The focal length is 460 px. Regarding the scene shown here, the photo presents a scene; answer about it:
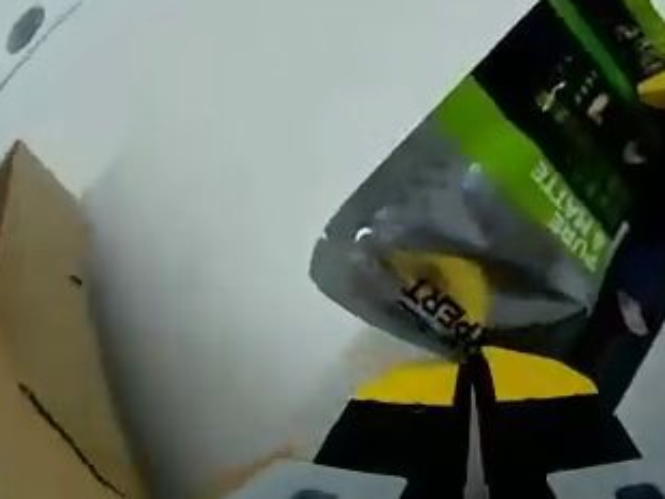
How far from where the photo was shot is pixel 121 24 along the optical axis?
0.740ft

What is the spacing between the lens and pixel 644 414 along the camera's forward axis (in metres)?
0.13

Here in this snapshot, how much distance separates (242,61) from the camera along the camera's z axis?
0.655 ft

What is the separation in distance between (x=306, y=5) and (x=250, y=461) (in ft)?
0.66

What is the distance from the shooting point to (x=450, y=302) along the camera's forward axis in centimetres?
11.4

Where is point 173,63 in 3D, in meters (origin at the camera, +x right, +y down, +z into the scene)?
(-0.086, -0.086, 0.208)

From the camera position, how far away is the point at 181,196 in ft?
0.62

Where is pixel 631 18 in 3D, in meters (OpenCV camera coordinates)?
(0.095, -0.075, 0.111)

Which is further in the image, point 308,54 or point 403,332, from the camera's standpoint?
point 308,54

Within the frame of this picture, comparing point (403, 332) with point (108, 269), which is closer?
point (403, 332)

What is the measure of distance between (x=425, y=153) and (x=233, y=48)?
0.13 meters

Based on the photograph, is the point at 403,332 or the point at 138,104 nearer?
the point at 403,332

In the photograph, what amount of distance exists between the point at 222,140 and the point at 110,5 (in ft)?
0.47

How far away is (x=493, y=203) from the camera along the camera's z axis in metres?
0.12

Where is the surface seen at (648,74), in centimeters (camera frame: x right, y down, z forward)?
(10.7, -5.8, 12.0)

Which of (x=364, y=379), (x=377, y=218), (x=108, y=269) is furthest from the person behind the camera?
(x=108, y=269)

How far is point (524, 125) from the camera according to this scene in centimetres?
11.9

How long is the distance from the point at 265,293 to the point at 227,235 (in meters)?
0.03

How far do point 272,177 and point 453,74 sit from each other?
0.09m

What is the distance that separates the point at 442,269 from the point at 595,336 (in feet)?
0.22

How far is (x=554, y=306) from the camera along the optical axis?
0.413ft

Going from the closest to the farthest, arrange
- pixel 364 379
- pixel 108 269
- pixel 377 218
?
1. pixel 377 218
2. pixel 364 379
3. pixel 108 269

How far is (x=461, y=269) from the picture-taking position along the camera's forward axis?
4.56 inches
